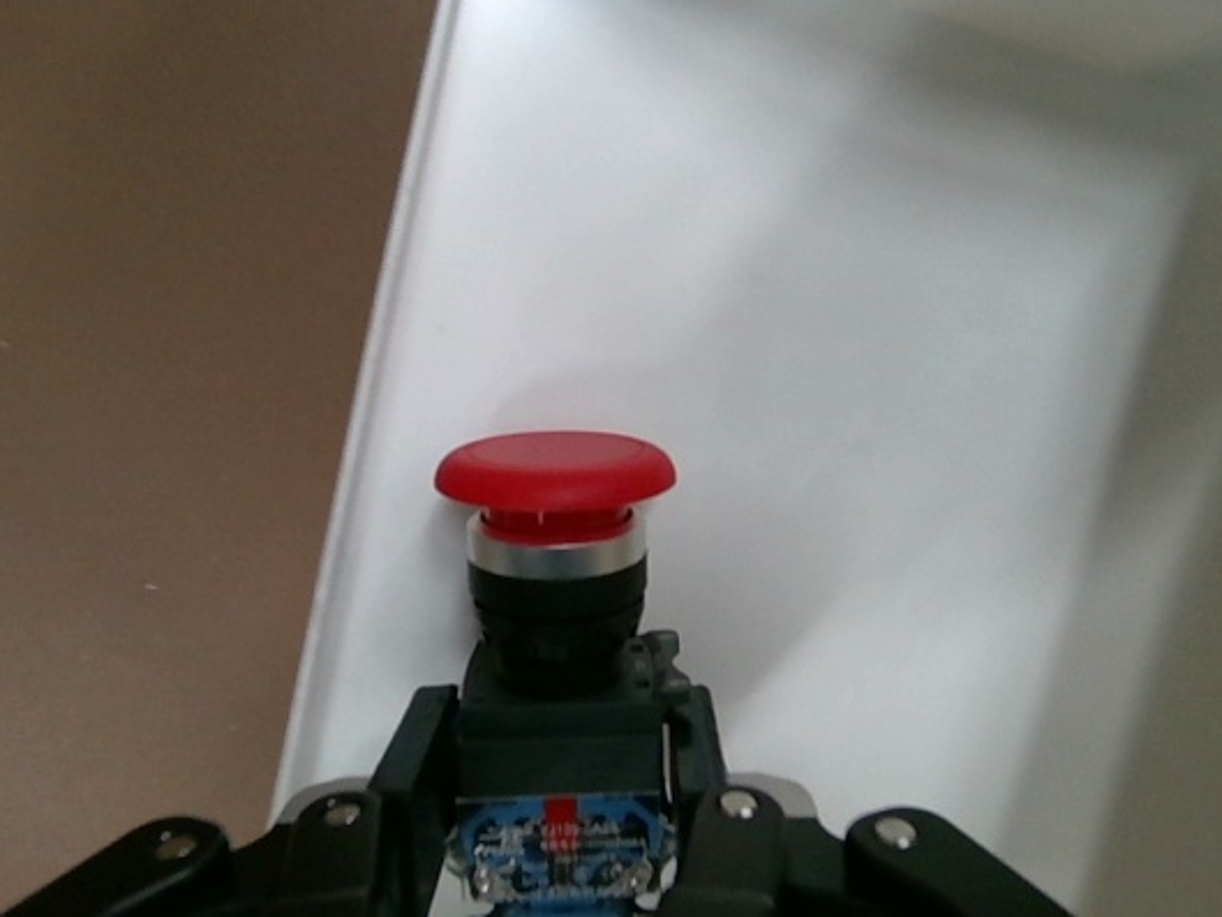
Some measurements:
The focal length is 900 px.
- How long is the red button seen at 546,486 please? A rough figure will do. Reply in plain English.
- The longest side of the red button seen at 546,486 is approximately 3 cm.
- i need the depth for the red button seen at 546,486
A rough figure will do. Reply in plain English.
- The estimated depth of the red button seen at 546,486 from the camera is 12 cm.
